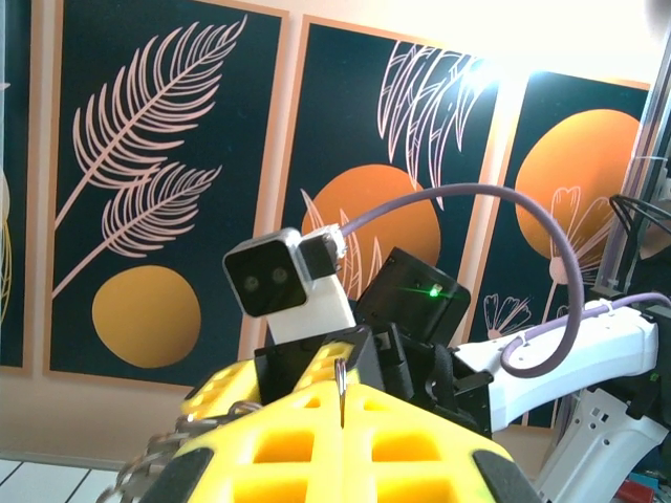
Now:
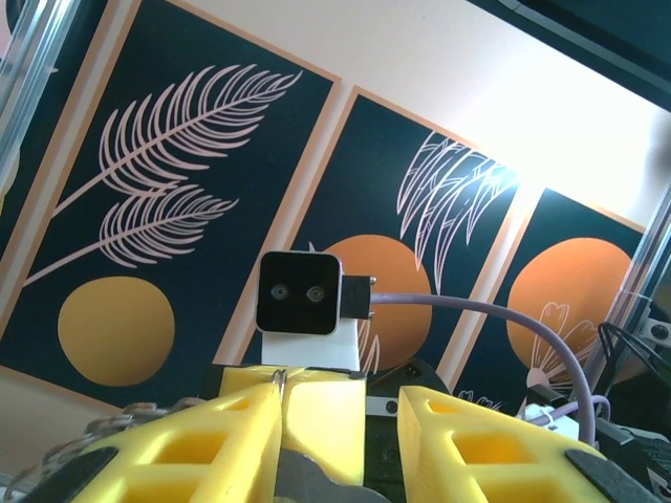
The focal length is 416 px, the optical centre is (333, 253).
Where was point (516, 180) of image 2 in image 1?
[497, 71]
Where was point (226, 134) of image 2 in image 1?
[191, 103]
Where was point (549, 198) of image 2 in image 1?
[538, 80]
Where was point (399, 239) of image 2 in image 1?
[390, 163]
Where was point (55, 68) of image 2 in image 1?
[6, 83]
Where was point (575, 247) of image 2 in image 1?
[575, 125]
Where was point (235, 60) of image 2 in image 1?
[175, 23]
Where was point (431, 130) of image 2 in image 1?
[395, 40]
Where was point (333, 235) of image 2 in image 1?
[323, 176]
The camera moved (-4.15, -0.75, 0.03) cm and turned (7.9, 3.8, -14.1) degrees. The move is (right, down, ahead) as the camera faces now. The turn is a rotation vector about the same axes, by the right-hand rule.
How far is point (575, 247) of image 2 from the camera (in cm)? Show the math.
Same point in image 1: (575, 125)
Lens distortion: small
With the camera's turn undone = (575, 125) rotated by (-7.9, -3.8, 14.1) degrees = (550, 244)
Shift in x = 550 − 575 = -25 px
Pixels from centre = 550 − 333 = 217 px
Depth = (focal length × move right − pixels from centre × move ahead) / shift = (416 × (-4.15) − 217 × 0.03) / (-25) = (-1726.4 − 6.51) / (-25) = -1732.91 / (-25) = 69.3 cm
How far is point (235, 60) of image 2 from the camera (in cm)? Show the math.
Same point in image 1: (175, 23)
Lens distortion: small
With the camera's turn undone = (175, 23) rotated by (-7.9, -3.8, 14.1) degrees = (207, 56)
Shift in x = 207 − 235 = -28 px
Pixels from centre = 207 − 333 = -126 px
Depth = (focal length × move right − pixels from centre × move ahead) / shift = (416 × (-4.15) − (-126) × 0.03) / (-28) = (-1726.4 − (-3.78)) / (-28) = -1722.62 / (-28) = 61.5 cm
